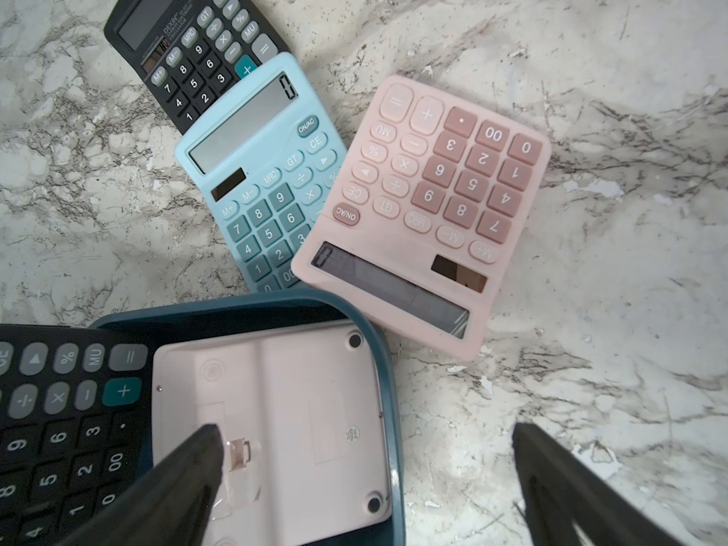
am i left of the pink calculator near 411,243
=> yes
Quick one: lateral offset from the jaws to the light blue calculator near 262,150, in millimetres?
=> 73 millimetres to the left
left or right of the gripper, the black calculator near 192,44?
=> left
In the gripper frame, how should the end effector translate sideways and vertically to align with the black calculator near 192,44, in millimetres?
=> 144 millimetres to the left and 133 millimetres up
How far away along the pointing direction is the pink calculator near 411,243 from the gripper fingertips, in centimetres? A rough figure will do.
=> approximately 11 centimetres
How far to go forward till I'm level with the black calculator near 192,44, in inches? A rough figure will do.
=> approximately 10 inches
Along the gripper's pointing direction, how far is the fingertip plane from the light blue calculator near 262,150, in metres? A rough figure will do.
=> approximately 0.17 metres
